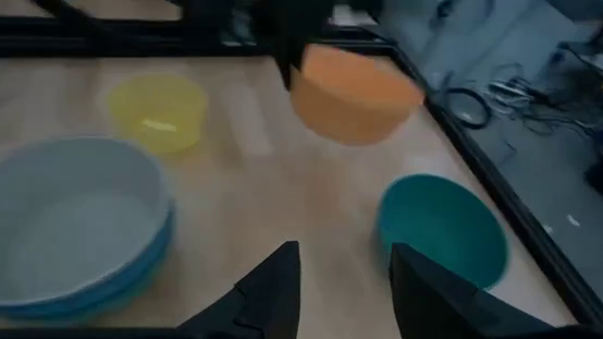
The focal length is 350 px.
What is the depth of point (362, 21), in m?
0.758
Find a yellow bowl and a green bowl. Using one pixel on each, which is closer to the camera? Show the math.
Yellow bowl: pixel (156, 101), depth ≈ 49.8 cm
Green bowl: pixel (437, 218), depth ≈ 44.5 cm
Depths: 44.5 < 49.8
Closer: green bowl
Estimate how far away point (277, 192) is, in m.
0.455
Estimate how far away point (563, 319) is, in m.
0.428
